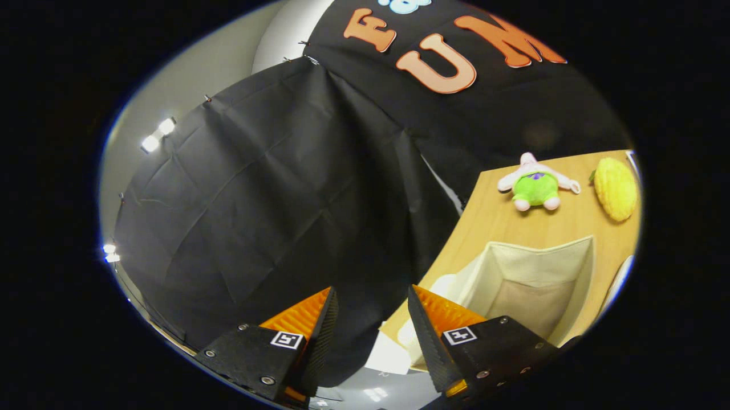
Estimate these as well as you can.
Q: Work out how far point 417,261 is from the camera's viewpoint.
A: The image puts point 417,261 at a depth of 1042 mm.
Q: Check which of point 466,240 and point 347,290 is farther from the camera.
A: Between point 466,240 and point 347,290, the object deeper in the scene is point 347,290.
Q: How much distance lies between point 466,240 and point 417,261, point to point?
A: Between point 466,240 and point 417,261, the distance is 534 mm.
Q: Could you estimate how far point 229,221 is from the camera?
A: The distance from the camera to point 229,221 comes out to 583 mm.
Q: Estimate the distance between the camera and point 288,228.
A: The distance from the camera to point 288,228 comes out to 691 mm.
